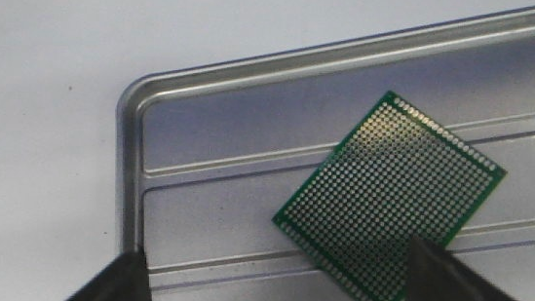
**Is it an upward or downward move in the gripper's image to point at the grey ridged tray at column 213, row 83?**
Up.

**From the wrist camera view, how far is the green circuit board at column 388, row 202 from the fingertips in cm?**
Roughly 10.0 cm.

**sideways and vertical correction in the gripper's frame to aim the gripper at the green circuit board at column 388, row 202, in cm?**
Right: 4.7 cm; down: 2.1 cm.

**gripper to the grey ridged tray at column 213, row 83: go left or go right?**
Left.

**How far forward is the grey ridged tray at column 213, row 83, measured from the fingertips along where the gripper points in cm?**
Roughly 13.4 cm.

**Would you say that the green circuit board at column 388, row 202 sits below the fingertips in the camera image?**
No.

